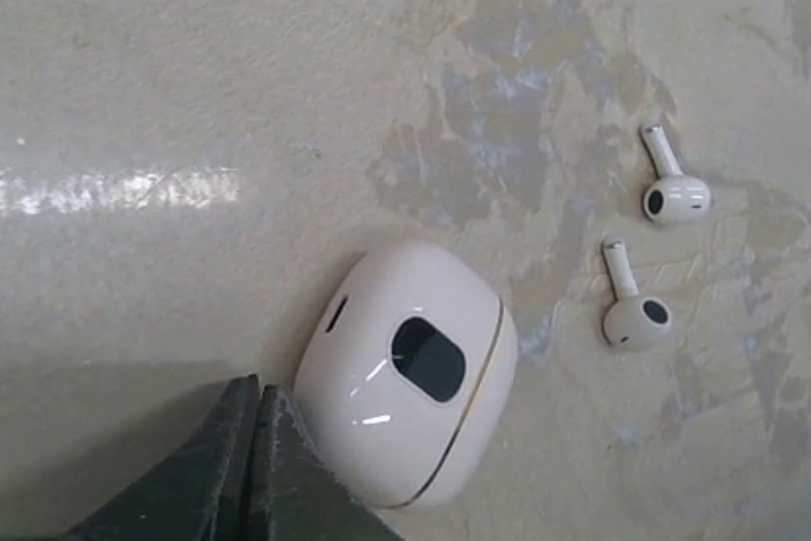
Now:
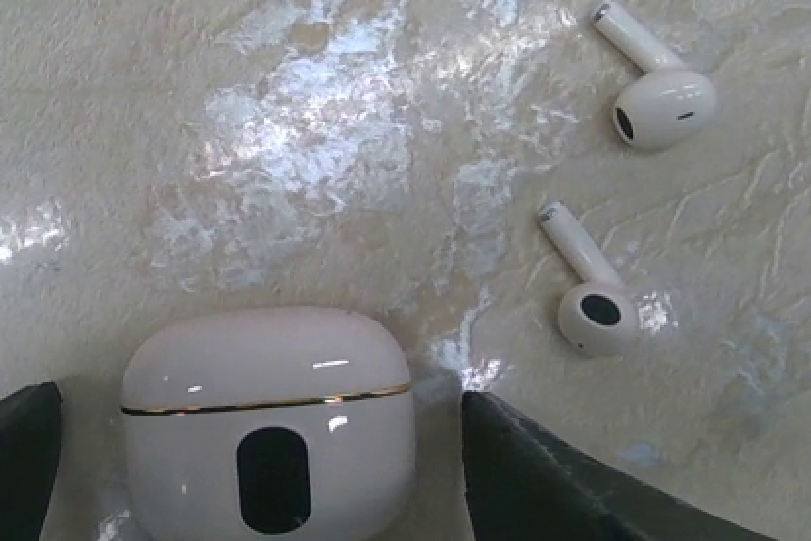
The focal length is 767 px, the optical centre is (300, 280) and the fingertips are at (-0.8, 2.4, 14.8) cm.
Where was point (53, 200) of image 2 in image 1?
[328, 97]
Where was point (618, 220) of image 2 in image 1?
[634, 266]
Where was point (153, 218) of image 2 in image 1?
[393, 145]
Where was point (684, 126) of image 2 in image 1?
[691, 214]
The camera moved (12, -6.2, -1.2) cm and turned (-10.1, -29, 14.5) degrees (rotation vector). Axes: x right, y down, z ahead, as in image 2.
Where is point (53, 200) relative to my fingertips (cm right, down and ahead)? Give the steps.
Match in image 1: (328, 97)
Lens distortion: small
Corrected for the turn = (328, 97) rotated by (10.1, 29, -14.5) degrees = (693, -154)
Parallax in x = 693 - 53 = 640 px
Pixels from centre = 693 - 300 = 393 px
Depth = (focal length · move right - pixels from centre · move ahead) / parallax = (767 · 12 - 393 · (-1.2)) / 640 = (9204 - (-471.6)) / 640 = 9675.6 / 640 = 15.1 cm
Right of the camera = (x - centre x) · depth / focal length = (53 - 300) · 15.1 / 767 = -4.9 cm
Down from the camera = (y - centre y) · depth / focal length = (200 - 280) · 15.1 / 767 = -1.6 cm
Offset = (right, down, depth) - fingertips = (-4.9, -1.6, 15.1) - (-0.8, 2.4, 14.8) = (-4.1, -4.0, 0.3) cm
Would the fingertips close on that exact spot? no
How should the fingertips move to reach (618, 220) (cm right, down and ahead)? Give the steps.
Match in image 1: (634, 266)
Lens distortion: small
Corrected for the turn = (634, 266) rotated by (10.1, 29, -14.5) degrees = (1278, -115)
Parallax in x = 1278 - 618 = 660 px
Pixels from centre = 1278 - 300 = 978 px
Depth = (focal length · move right - pixels from centre · move ahead) / parallax = (767 · 12 - 978 · (-1.2)) / 660 = (9204 - (-1173.6)) / 660 = 10377.6 / 660 = 15.7 cm
Right of the camera = (x - centre x) · depth / focal length = (618 - 300) · 15.7 / 767 = 6.5 cm
Down from the camera = (y - centre y) · depth / focal length = (220 - 280) · 15.7 / 767 = -1.2 cm
Offset = (right, down, depth) - fingertips = (6.5, -1.2, 15.7) - (-0.8, 2.4, 14.8) = (7.3, -3.6, 0.9) cm
Would the fingertips close on that exact spot? no
